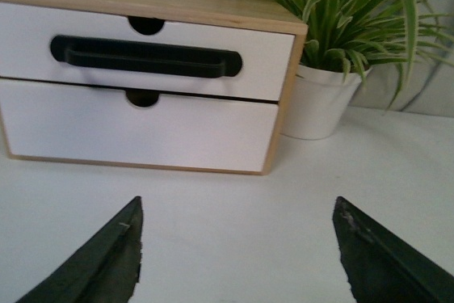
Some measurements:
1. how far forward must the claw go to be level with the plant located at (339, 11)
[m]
Projected onto the approach axis, the distance from the fingertips to the plant located at (339, 11) comes to 0.379 meters.
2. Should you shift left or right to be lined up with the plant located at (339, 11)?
The plant located at (339, 11) is positioned to the gripper's right.
